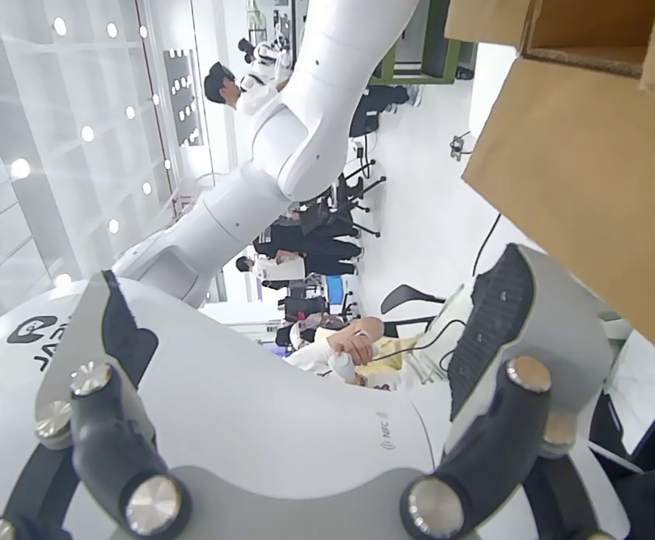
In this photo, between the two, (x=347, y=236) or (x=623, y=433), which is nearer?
(x=623, y=433)

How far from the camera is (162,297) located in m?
0.36

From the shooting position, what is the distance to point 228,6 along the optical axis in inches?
222.38

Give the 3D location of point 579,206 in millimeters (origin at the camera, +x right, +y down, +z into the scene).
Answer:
(169, -42, 249)

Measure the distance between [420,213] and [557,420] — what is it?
106.80 inches

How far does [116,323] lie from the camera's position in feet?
0.32

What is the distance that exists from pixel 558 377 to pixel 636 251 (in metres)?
0.18

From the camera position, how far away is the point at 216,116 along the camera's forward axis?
6179 mm

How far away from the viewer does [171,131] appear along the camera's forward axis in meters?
6.38

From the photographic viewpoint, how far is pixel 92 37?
4987 millimetres

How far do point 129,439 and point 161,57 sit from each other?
753.7 centimetres

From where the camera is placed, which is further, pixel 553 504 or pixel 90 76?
pixel 90 76

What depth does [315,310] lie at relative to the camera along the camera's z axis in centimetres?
475.0

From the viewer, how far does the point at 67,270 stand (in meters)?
4.99

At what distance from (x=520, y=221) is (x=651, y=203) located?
0.11 meters

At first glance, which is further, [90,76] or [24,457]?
[90,76]

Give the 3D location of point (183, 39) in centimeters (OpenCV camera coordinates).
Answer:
(-246.1, -389.5, 587.1)

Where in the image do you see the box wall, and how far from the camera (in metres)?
[642,184], 0.208 metres
